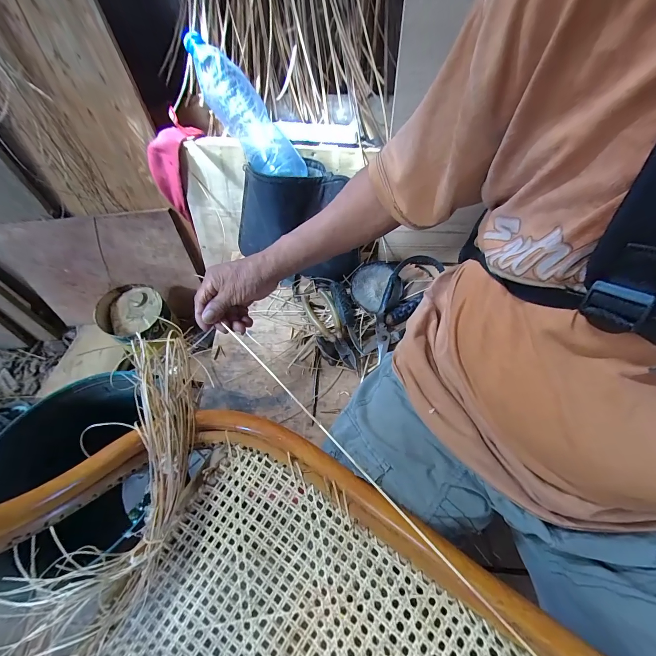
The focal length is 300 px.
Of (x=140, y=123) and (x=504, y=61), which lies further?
(x=140, y=123)

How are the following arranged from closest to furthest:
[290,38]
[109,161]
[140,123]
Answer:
[290,38]
[140,123]
[109,161]

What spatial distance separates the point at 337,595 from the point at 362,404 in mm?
209

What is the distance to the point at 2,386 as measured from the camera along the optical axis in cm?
100.5

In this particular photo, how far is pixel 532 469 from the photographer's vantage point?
0.28 metres

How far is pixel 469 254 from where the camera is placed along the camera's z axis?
50.2 cm

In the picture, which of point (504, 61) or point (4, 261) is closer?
point (504, 61)

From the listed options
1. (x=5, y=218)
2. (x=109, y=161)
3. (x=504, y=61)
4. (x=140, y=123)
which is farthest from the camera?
(x=5, y=218)

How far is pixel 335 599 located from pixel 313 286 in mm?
461

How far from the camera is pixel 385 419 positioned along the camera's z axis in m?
0.37

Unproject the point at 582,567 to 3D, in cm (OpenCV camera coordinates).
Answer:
(27.4, 25.8, 32.2)

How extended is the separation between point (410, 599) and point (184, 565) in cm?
25.5

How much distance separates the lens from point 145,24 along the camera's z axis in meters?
0.61

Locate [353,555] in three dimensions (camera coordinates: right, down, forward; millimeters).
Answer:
(29, 251, 330)

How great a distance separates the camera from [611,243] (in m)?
0.17

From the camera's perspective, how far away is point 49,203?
77.0cm

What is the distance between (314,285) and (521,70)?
17.15 inches

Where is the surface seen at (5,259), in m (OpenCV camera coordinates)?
(-0.922, -0.196, 0.853)

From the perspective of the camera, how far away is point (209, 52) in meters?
0.46

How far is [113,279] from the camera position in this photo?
2.916ft

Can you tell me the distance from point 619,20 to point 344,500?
42.0 centimetres

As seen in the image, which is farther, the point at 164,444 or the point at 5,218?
the point at 5,218

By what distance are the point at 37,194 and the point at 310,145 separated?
0.73 metres
